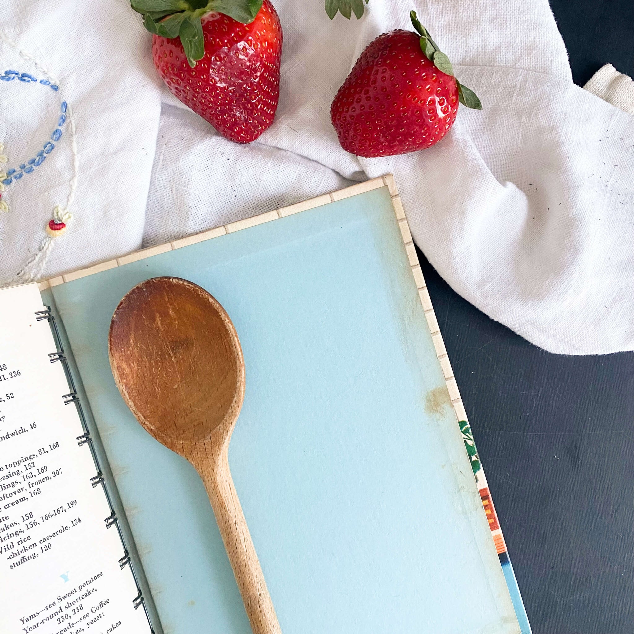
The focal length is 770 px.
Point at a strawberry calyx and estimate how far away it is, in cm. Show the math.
Pixel: (444, 64)
Edges: (410, 12), (477, 110)
Size in pixels = √((477 - 410)² + (110 - 12)²) = 119 px
Physical size ≈ 4.7 cm
Depth = focal length × physical size / size in pixels = 770 × 4.7 / 119 = 30.4 cm
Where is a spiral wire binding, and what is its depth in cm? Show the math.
Pixel: (89, 440)
Edges: (45, 309), (152, 633)
Size in pixels = √((152 - 45)² + (633 - 309)²) = 341 px
Physical size ≈ 14.7 cm
Depth = focal length × physical size / size in pixels = 770 × 14.7 / 341 = 33.2 cm
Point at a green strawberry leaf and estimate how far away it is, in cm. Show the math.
Pixel: (192, 39)
Edges: (189, 16), (194, 65)
Size in pixels = √((194 - 189)² + (65 - 16)²) = 49 px
Physical size ≈ 1.9 cm
Depth = focal length × physical size / size in pixels = 770 × 1.9 / 49 = 29.9 cm
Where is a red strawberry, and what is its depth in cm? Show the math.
Pixel: (399, 96)
Edges: (341, 144), (445, 55)
Size in pixels = √((445 - 341)² + (144 - 55)²) = 137 px
Physical size ≈ 5.5 cm
Depth = focal length × physical size / size in pixels = 770 × 5.5 / 137 = 30.9 cm
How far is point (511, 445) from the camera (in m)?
0.362
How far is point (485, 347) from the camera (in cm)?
36.0
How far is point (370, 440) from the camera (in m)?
0.344
